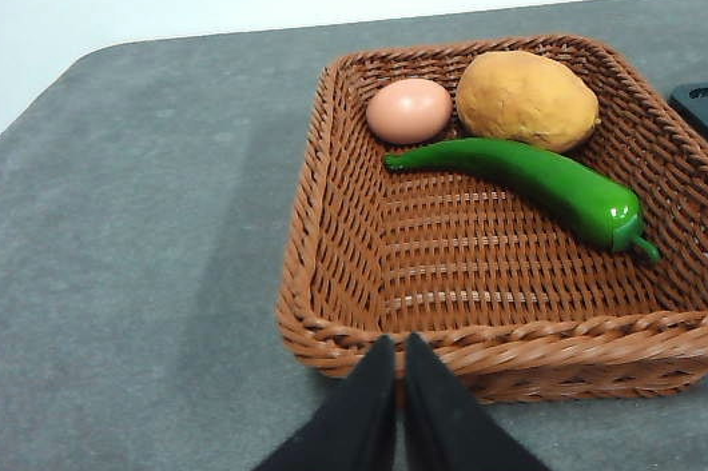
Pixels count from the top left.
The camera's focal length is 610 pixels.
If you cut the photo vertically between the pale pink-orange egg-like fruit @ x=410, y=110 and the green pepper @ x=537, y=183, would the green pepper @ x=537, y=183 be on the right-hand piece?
yes
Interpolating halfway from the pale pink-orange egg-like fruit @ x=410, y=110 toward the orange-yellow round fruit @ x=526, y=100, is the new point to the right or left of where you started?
right
